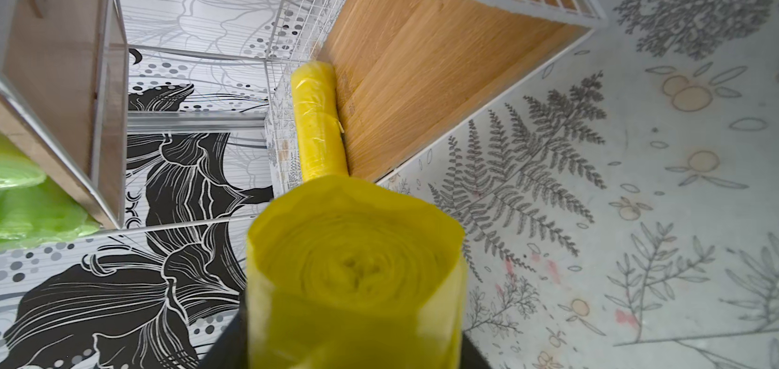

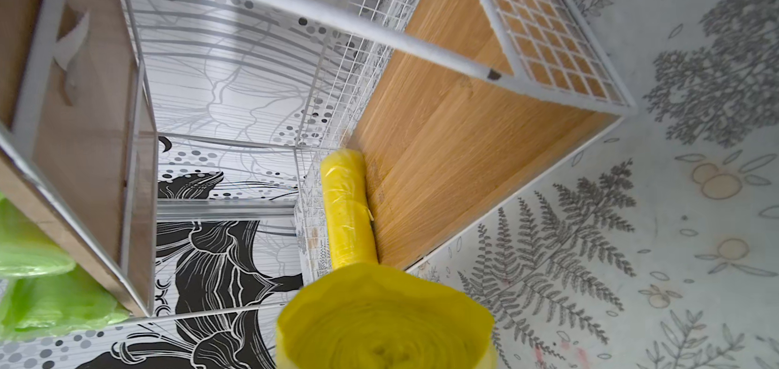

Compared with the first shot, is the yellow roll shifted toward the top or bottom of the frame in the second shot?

bottom

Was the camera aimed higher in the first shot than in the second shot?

no

